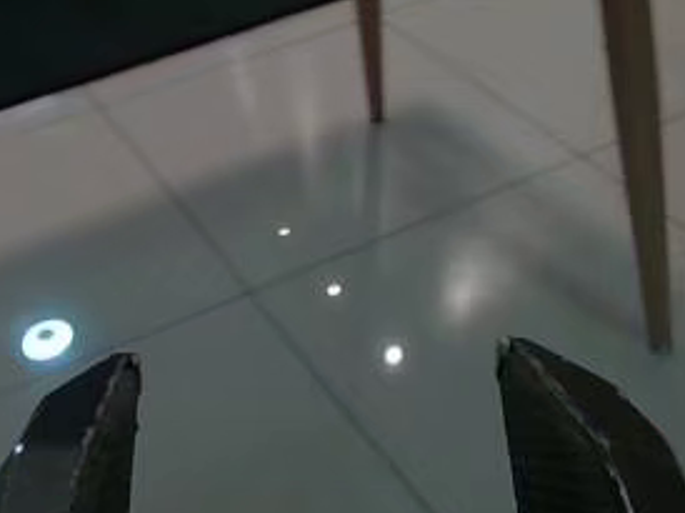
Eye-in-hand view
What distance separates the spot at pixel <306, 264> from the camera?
1.292 m

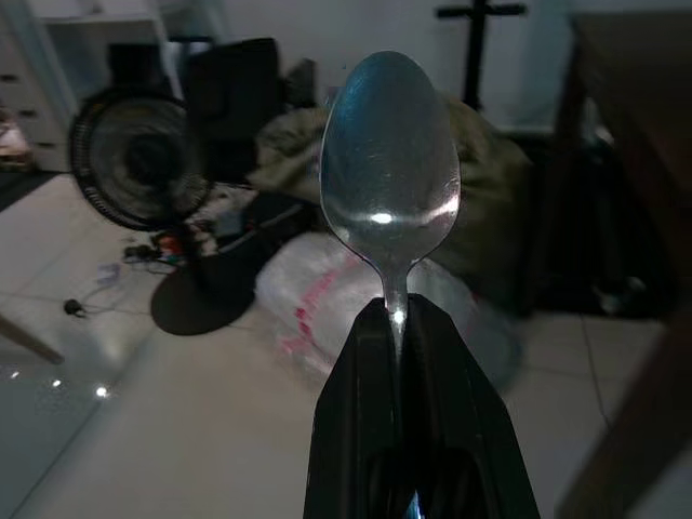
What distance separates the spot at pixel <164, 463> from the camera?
0.906 m

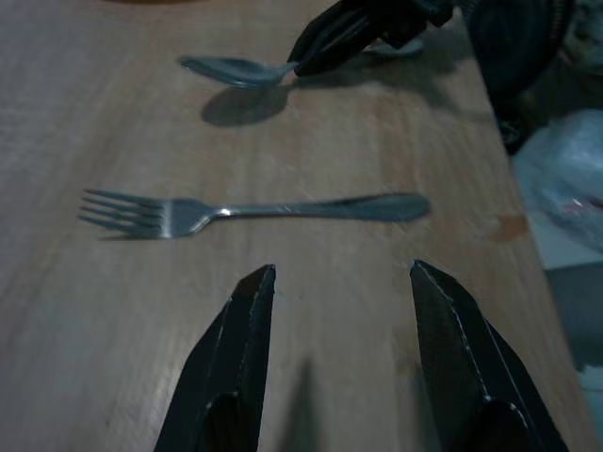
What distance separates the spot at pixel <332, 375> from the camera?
0.168 m

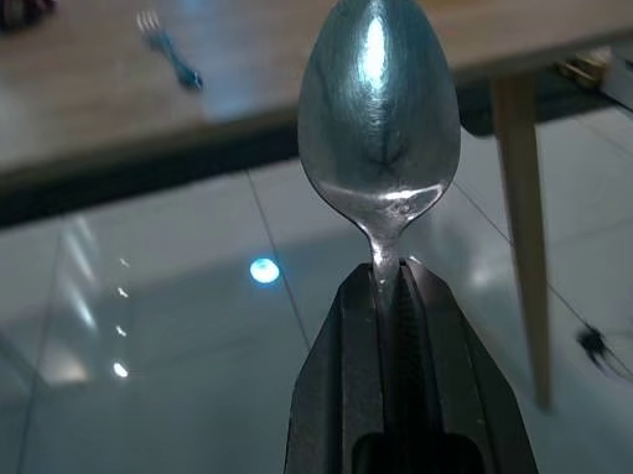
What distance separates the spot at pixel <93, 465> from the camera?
0.867 m

